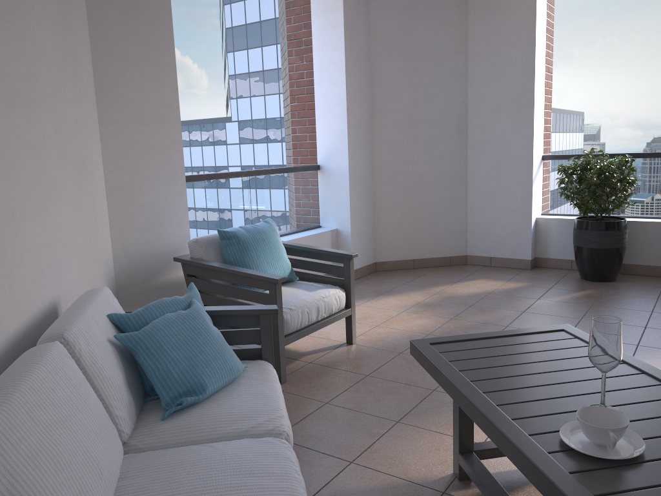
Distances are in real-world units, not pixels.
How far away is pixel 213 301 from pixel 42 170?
54.6 inches

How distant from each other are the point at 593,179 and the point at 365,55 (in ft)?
7.62

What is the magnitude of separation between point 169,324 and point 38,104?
0.96 metres

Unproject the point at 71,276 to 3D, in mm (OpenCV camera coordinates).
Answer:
(-1090, 121, 2413)

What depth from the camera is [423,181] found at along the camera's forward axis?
5758mm

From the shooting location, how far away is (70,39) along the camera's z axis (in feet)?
8.78

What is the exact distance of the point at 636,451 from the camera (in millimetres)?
1431

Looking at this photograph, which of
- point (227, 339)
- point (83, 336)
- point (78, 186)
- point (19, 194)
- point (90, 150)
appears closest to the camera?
point (83, 336)

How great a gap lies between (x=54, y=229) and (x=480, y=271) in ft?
14.0

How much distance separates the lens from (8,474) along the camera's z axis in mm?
1069

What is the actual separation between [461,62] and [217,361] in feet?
14.9

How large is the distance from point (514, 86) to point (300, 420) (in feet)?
13.4

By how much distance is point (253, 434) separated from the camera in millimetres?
1795

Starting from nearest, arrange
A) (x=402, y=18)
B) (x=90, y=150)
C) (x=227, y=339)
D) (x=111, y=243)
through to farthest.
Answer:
(x=227, y=339) → (x=90, y=150) → (x=111, y=243) → (x=402, y=18)

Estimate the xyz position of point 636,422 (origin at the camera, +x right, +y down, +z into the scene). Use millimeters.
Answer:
(856, 488, 1599)

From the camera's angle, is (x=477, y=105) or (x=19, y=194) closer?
(x=19, y=194)

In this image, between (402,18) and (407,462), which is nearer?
(407,462)

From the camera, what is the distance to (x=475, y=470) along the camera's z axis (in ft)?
6.64

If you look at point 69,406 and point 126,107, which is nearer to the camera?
point 69,406

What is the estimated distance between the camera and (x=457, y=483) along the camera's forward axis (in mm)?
2147

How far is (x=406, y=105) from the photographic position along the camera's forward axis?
5.60 meters

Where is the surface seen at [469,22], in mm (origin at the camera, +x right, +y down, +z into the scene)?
(1354, -2196, 5573)

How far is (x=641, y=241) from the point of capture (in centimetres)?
517
